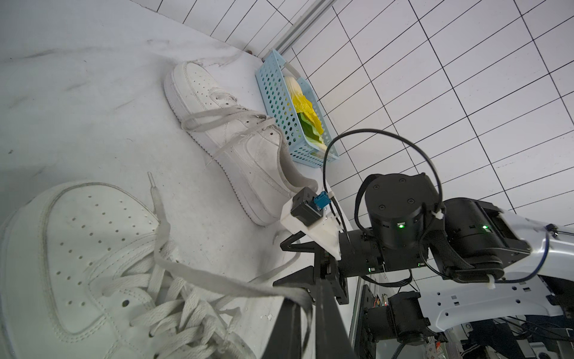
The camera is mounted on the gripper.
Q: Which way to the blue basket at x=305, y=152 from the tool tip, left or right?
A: Right
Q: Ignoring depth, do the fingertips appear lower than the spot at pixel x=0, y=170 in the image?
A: Yes
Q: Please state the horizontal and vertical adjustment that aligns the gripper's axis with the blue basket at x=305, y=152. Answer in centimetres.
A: Right by 2.3 centimetres, down by 7.9 centimetres
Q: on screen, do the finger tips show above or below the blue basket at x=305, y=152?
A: Below
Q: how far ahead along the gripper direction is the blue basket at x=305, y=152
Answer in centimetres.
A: ~41.0 centimetres
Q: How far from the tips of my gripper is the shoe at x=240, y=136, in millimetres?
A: ~229 millimetres
